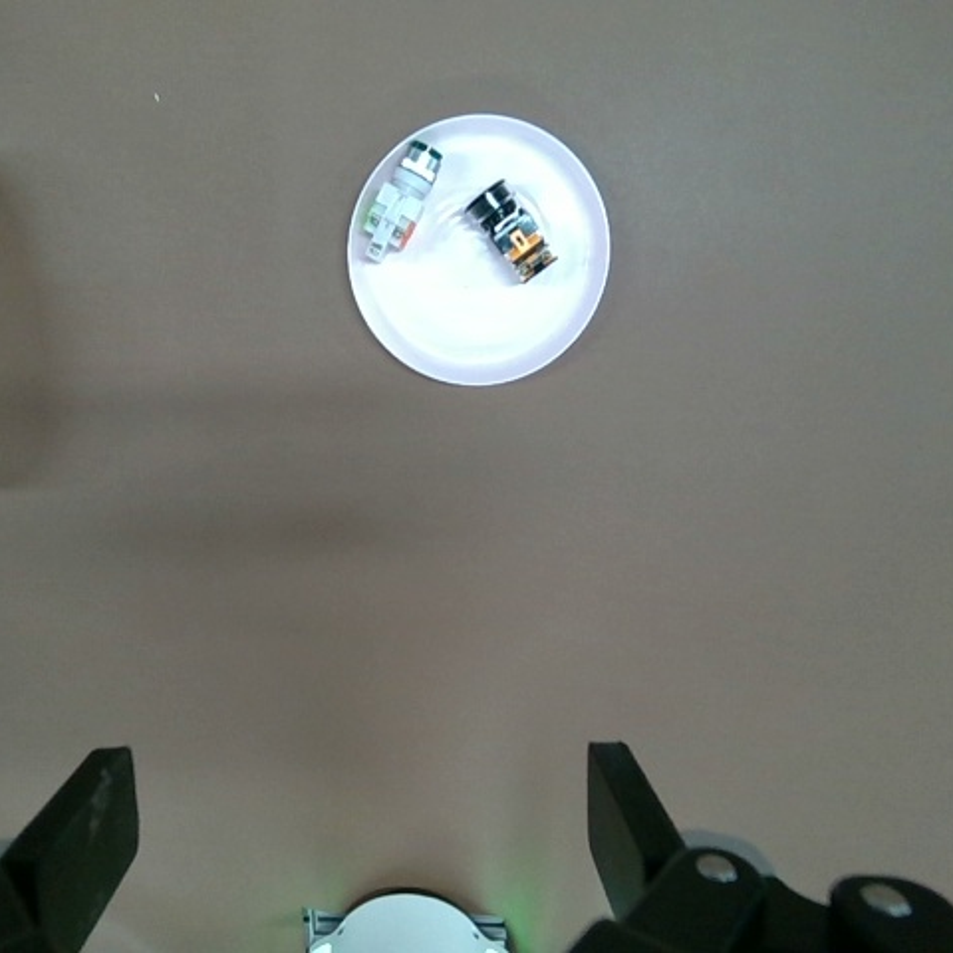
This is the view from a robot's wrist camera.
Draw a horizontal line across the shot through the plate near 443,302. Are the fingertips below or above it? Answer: Below.
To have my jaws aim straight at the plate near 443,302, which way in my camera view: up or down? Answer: Up.
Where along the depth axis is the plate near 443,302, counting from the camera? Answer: 22.2 inches.
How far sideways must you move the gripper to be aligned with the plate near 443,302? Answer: 1.5 inches right.
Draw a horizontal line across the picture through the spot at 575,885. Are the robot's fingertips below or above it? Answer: Above.
